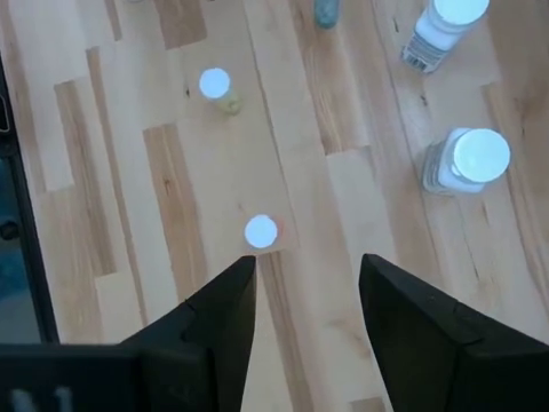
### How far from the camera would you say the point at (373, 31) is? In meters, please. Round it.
0.36m.

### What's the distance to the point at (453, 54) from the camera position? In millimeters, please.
350mm.

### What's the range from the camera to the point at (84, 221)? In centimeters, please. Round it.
40cm.

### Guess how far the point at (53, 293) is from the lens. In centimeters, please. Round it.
40cm.

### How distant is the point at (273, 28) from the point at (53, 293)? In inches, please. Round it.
14in.

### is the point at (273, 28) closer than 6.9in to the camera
No.

